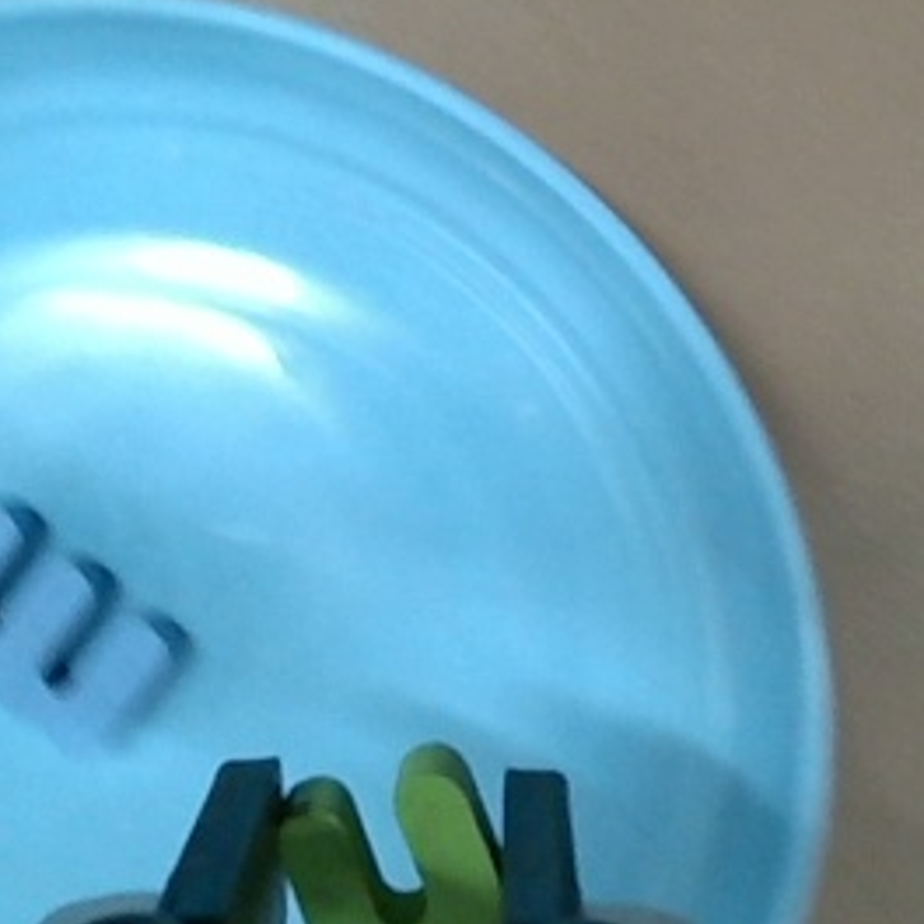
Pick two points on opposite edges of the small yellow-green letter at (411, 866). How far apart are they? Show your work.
Actual size ≈ 2.3 cm
Edge pixels: (298, 899), (493, 843)
Apparent size = sqrt((493 - 298)^2 + (899 - 843)^2) = 203 px
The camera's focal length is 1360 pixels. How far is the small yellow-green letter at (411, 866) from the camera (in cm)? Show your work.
Depth = focal length * actual size / apparent size = 1360 * 2.3 / 203 = 15.4 cm
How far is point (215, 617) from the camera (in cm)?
20.4
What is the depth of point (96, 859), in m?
0.209
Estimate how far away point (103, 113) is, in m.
0.192
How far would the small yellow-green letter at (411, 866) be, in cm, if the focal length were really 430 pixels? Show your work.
Depth = focal length * actual size / apparent size = 430 * 2.3 / 203 = 4.9 cm
